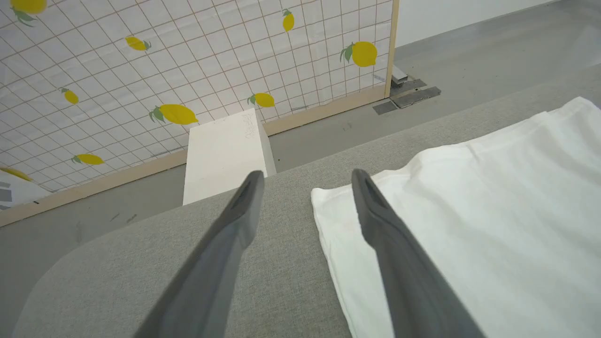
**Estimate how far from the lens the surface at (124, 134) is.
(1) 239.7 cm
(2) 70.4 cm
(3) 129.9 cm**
(2)

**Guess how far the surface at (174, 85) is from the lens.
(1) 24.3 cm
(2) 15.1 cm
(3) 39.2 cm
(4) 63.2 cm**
(4)

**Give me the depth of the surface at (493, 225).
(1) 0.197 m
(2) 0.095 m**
(1)

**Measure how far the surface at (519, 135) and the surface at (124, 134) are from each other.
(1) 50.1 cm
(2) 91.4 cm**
(2)

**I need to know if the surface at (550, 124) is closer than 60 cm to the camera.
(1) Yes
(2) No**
(1)

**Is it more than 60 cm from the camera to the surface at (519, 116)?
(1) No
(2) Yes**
(1)

